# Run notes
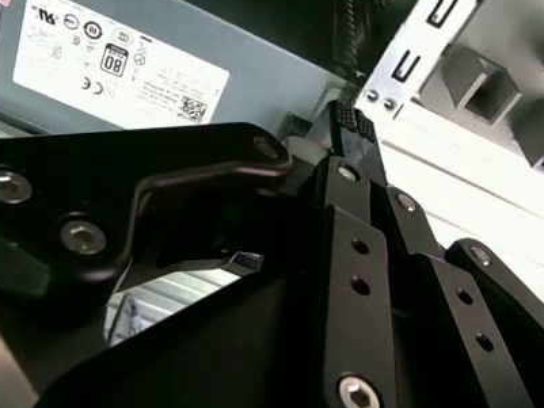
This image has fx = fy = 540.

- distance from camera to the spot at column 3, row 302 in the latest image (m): 0.073
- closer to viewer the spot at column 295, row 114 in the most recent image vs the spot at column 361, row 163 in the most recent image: spot at column 361, row 163 in the most recent image
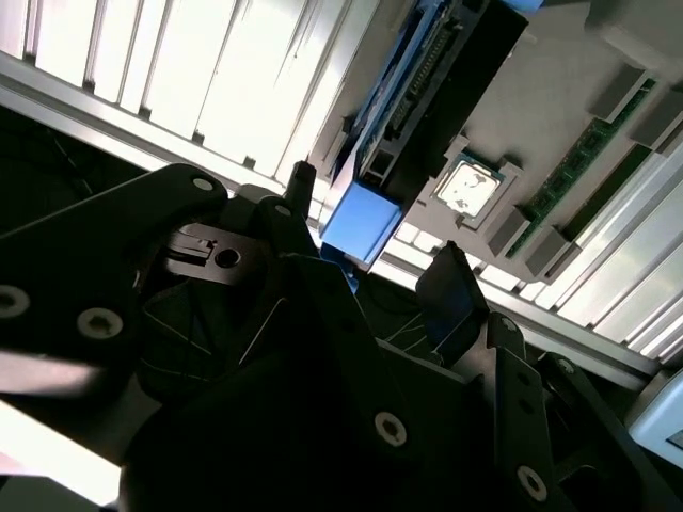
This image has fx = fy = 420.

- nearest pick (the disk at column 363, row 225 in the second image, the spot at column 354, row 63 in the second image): disk at column 363, row 225 in the second image
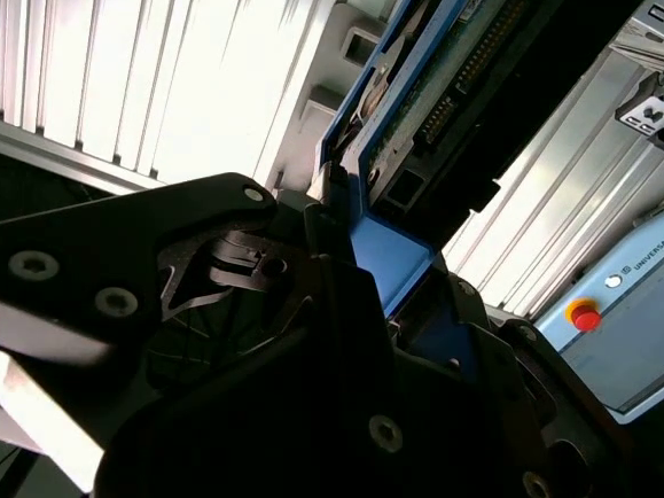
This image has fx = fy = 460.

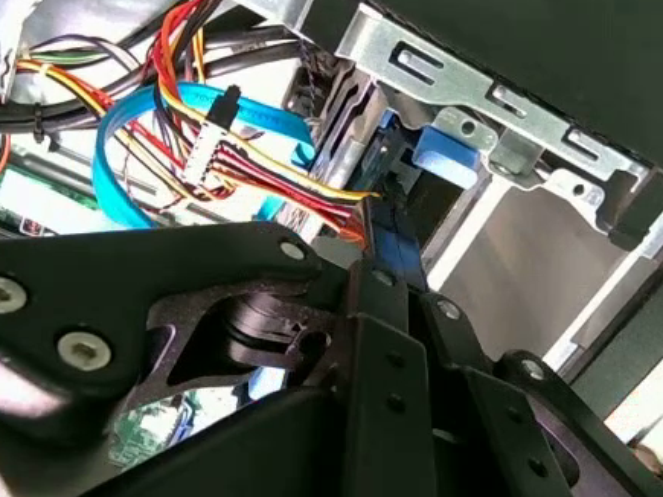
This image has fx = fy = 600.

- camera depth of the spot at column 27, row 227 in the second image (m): 0.069
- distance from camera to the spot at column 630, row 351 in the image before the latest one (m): 0.556
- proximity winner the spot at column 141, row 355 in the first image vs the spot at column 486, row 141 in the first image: spot at column 141, row 355 in the first image
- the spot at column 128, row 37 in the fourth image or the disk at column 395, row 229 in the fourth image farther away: spot at column 128, row 37 in the fourth image
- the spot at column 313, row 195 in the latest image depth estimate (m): 0.161
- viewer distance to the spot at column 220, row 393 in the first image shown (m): 0.068
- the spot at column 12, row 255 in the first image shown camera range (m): 0.070
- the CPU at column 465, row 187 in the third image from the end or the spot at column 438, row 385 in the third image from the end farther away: CPU at column 465, row 187 in the third image from the end
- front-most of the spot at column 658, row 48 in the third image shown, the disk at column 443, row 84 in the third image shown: disk at column 443, row 84 in the third image shown
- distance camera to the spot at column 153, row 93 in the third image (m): 0.443
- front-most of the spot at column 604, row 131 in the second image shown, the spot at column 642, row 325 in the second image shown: spot at column 604, row 131 in the second image shown
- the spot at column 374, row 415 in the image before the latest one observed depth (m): 0.068
